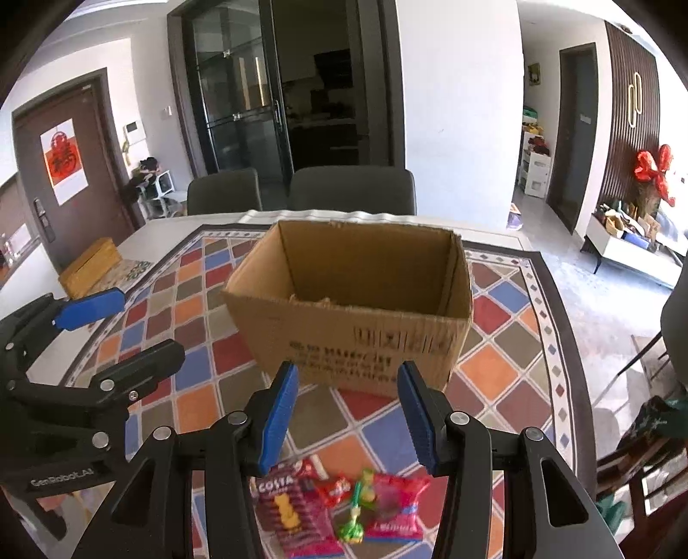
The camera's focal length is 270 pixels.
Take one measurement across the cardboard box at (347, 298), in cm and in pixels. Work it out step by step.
Physical size ≈ 19.5 cm
Edge pixels: (339, 387), (354, 223)
Size in the image = √((354 − 339)² + (387 − 223)²) = 165 px
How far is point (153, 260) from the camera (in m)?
0.632
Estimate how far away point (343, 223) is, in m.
0.315
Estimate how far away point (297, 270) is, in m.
0.381
